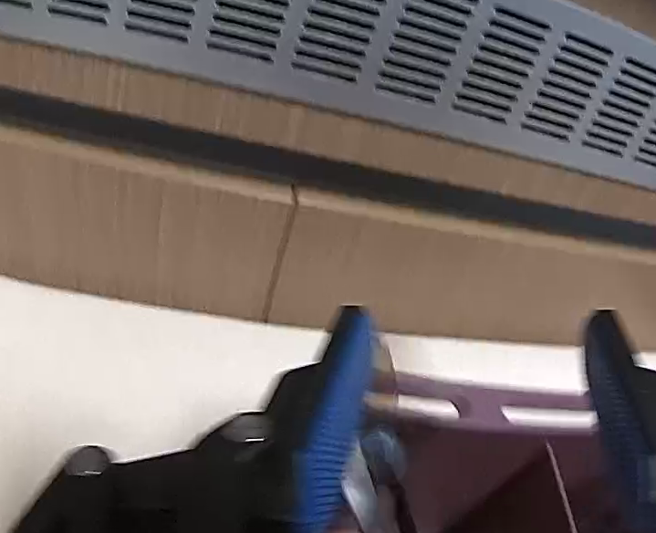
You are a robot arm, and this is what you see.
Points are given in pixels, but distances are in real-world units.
The estimated distance from the spot at (x=22, y=254) to the spot at (x=102, y=462) is 0.252 m.
Between the spot at (x=159, y=26) and the spot at (x=102, y=462), the one that lies farther from the camera is the spot at (x=159, y=26).
Straight-line distance, the spot at (x=159, y=26) to the spot at (x=322, y=255): 0.145 m.
The spot at (x=322, y=255) lies at roughly 0.301 m from the camera.
The distance from the spot at (x=239, y=266) to the spot at (x=85, y=274) is 0.091 m.
The spot at (x=85, y=274) lies at roughly 0.298 m from the camera.
